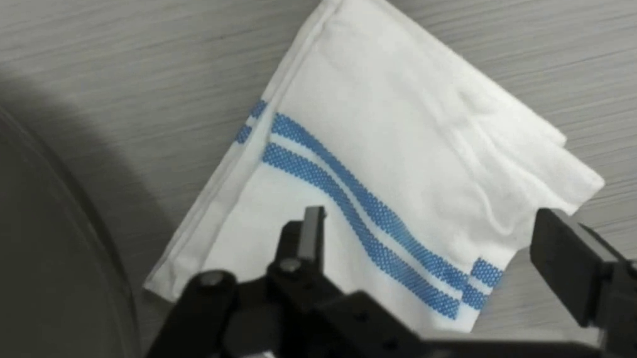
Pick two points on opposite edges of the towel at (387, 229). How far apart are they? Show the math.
Physical size ≈ 15.0 cm
Edges: (242, 127), (486, 299)
Size in the image = √((486 - 242)² + (299 - 127)²) = 299 px
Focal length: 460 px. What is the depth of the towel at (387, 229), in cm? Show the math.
Distance = focal length × physical size / size in the image = 460 × 15.0 / 299 = 23.1 cm
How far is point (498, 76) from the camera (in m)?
0.222
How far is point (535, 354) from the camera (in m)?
0.093
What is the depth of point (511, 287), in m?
0.248
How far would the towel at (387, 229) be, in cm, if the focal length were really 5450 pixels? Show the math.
Distance = focal length × physical size / size in the image = 5450 × 15.0 / 299 = 273.4 cm
